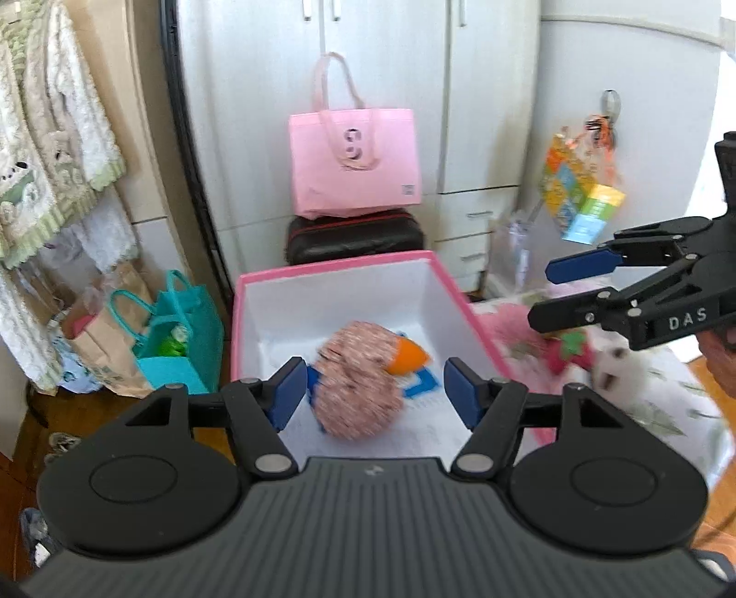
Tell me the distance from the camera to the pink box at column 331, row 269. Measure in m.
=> The camera is 0.345 m from the pink box at column 331, row 269.
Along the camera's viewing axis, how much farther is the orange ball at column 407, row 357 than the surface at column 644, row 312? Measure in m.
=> Roughly 0.209 m farther from the camera.
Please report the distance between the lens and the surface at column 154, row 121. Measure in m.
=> Depth: 0.775 m.
